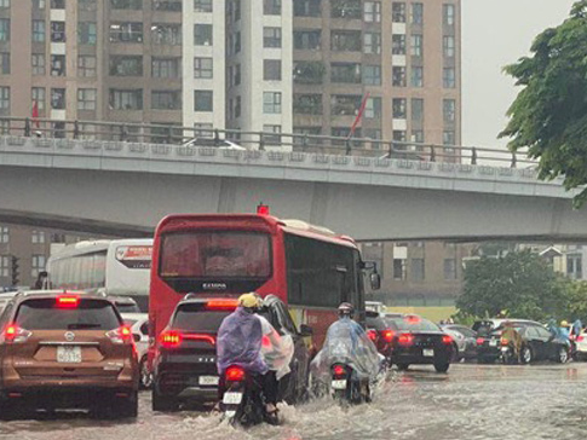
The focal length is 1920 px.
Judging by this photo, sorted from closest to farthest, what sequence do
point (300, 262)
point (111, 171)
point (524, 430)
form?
point (524, 430)
point (300, 262)
point (111, 171)

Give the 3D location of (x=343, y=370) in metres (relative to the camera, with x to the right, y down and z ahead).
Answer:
(0.70, 2.12, 27.21)

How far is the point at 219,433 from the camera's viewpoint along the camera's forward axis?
72.9 ft

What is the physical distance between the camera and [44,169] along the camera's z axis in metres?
59.2

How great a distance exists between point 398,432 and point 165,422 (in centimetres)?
373

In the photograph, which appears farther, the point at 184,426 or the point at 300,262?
the point at 300,262

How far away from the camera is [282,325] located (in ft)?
83.1

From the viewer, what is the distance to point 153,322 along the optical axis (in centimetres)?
3183

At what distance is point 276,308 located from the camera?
82.3 ft

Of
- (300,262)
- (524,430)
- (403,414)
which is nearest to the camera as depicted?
(524,430)

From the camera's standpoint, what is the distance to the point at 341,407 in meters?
26.9

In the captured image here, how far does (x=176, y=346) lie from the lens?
27.0 meters

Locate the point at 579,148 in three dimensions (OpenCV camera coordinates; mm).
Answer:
(5082, -1282, 34259)

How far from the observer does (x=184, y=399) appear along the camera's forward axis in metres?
28.7

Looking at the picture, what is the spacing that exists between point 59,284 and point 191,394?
26816 mm

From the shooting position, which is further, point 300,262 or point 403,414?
point 300,262

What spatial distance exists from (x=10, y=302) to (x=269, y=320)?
13.5 feet

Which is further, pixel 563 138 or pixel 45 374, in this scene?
pixel 563 138

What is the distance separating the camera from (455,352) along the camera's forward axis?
199ft

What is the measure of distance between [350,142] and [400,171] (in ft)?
11.2

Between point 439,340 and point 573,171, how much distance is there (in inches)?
505

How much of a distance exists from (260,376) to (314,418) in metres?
1.79

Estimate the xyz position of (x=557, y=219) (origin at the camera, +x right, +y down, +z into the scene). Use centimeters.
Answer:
(895, -2, 6539)
